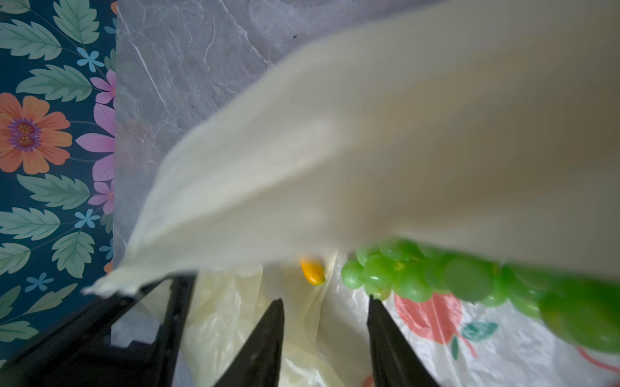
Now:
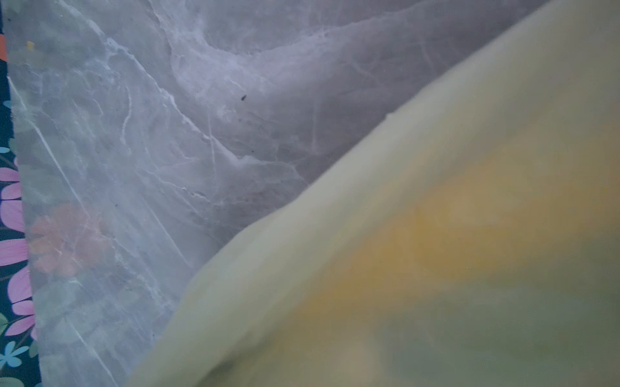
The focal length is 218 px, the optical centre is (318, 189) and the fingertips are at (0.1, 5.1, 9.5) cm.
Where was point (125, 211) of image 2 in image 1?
[199, 110]
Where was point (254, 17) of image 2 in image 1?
out of view
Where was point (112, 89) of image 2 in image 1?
[201, 23]
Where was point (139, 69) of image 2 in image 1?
[224, 10]
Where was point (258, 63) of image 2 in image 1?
[308, 14]
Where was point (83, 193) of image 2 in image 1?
[167, 98]
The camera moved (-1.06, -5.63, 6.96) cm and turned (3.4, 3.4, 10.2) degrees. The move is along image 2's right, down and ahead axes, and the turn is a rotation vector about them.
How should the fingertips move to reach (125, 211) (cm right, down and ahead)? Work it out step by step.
Same point in image 1: (199, 110)
Lens distortion: small, but non-square pixels can throw off triangulation
Estimated depth ≈ 16.4 cm
Right of the camera = (x − centre x) × depth / focal length = (125 − 318) × 16.4 / 218 = -14.5 cm
Down from the camera = (y − centre y) × depth / focal length = (211 − 189) × 16.4 / 218 = 1.7 cm
Offset = (right, down, depth) − fingertips = (-14.5, 1.7, 16.4) − (0.1, 5.1, 9.5) = (-14.6, -3.4, 6.9) cm
Would closing now pinch that exact spot? no
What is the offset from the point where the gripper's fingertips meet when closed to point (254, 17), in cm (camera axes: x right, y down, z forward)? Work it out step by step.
Same point in image 1: out of view, so can't triangulate
Estimated depth ≈ 11.3 cm
Right of the camera ≈ -3.4 cm
Down from the camera ≈ -8.3 cm
Offset = (right, down, depth) − fingertips = (-3.4, -8.3, 11.3) − (0.1, 5.1, 9.5) = (-3.5, -13.4, 1.8) cm
Would closing now pinch that exact spot? no
